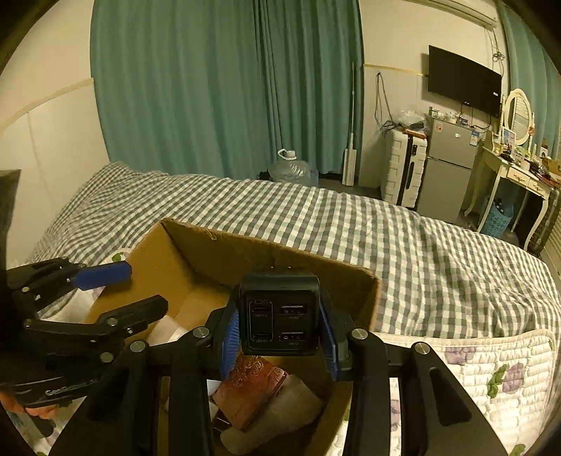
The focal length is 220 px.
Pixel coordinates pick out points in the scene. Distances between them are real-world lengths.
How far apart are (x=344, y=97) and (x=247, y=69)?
0.89 m

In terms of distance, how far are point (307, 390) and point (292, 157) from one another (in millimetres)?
1488

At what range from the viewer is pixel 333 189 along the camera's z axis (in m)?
1.98

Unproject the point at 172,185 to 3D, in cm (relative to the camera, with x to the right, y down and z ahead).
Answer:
(-26.4, -12.3, 47.6)

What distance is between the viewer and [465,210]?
147.4 cm

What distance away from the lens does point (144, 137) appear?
897 millimetres

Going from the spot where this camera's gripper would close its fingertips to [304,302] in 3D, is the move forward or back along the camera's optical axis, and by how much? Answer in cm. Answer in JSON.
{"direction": "back", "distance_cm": 3.1}

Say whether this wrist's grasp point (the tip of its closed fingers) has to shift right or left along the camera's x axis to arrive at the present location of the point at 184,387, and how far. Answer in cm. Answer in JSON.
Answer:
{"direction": "left", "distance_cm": 3.0}

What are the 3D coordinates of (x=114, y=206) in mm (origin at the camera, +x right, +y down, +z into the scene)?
(-435, -77, 443)

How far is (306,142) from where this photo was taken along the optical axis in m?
2.01

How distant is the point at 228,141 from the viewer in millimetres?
1507

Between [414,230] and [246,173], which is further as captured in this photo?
[246,173]

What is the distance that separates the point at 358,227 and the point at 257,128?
6.058 ft

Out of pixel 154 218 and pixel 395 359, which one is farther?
pixel 154 218

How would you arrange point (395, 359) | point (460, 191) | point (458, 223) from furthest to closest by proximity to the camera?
point (458, 223) → point (460, 191) → point (395, 359)

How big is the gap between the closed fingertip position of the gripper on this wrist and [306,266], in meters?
0.04

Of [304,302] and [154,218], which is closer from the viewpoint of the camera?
[304,302]

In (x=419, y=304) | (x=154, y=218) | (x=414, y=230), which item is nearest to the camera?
(x=419, y=304)

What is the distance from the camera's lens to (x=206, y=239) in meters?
0.20

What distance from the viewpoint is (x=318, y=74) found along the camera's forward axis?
5.041 ft

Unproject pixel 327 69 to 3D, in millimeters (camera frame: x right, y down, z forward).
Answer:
(423, -1488, 1488)

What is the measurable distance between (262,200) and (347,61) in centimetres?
187.9

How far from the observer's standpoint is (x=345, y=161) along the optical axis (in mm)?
1926

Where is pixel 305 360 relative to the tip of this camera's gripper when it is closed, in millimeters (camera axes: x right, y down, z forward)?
(24, 89, 64)

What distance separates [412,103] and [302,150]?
3.915 ft

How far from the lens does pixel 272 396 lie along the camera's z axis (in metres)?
0.15

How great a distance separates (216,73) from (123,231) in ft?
4.55
